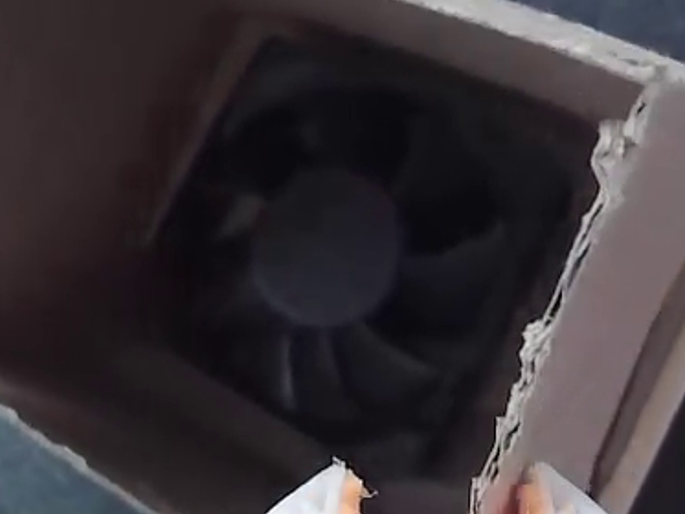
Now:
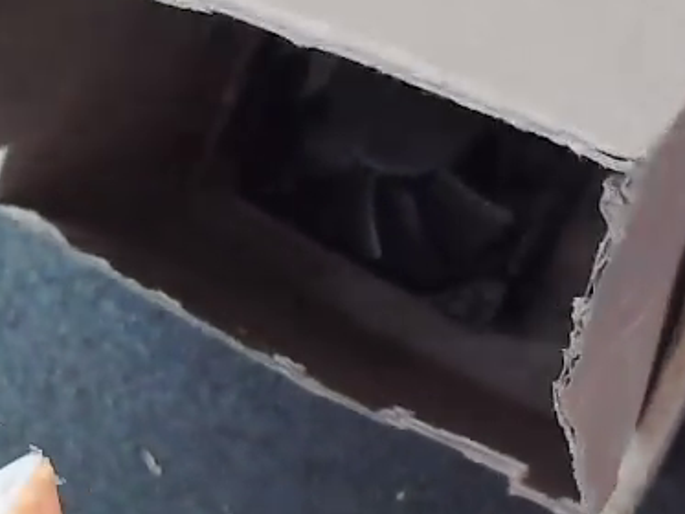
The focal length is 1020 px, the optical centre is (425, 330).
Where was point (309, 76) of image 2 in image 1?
[228, 213]
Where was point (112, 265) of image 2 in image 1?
[21, 416]
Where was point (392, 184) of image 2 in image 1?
[309, 332]
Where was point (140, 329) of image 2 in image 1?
[62, 459]
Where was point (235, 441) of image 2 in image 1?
out of view
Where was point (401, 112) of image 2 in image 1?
[319, 257]
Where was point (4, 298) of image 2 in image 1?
out of view
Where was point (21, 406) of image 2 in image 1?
out of view
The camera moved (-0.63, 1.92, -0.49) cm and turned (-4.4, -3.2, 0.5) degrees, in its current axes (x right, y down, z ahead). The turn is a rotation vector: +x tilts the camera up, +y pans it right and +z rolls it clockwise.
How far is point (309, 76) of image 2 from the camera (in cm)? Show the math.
Match in image 1: (228, 213)
Lens distortion: too large to triangulate
Estimated depth: about 27.6 cm
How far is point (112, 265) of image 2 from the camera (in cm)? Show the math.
Match in image 1: (21, 416)
Lens distortion: too large to triangulate
Estimated depth: about 22.3 cm
